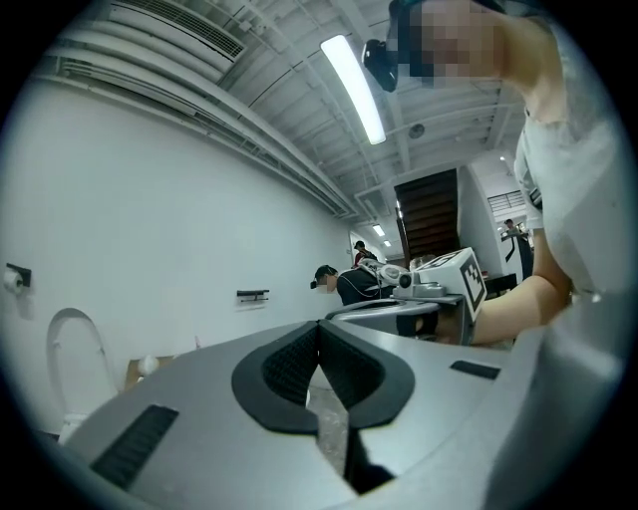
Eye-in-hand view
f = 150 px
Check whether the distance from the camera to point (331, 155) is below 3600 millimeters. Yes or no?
yes
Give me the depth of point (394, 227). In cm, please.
407.5 centimeters
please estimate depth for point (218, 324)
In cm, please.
92.3 centimeters
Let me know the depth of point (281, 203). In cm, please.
175.8 centimeters
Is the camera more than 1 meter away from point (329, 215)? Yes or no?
yes
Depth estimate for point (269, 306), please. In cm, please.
134.5 centimeters
